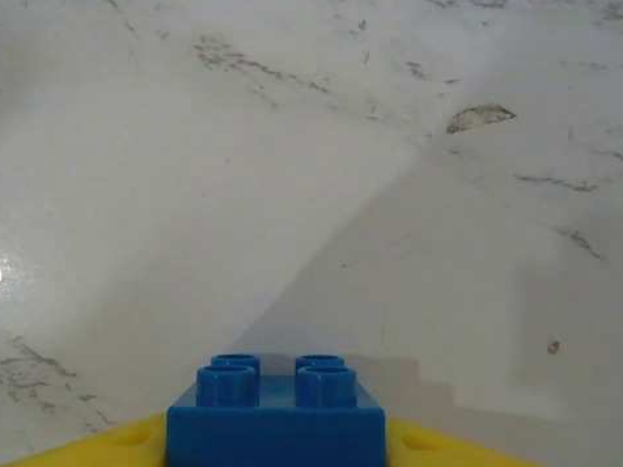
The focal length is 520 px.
Estimate the distance between the camera and the small blue lego at x=275, y=437.
~3.0 inches.

Estimate the distance between the camera and point x=340, y=397.
~3.1 inches.

Estimate the distance between the camera and point x=604, y=311.
~4.3 inches.

Estimate the distance between the camera and point x=469, y=179.
~4.4 inches.

Estimate the distance between the camera and point x=418, y=305.
~4.2 inches.

Estimate the distance between the camera and point x=467, y=206.
~4.3 inches.

Determine the distance from point x=118, y=64 to the small blue lego at x=275, y=437.
~3.3 inches.

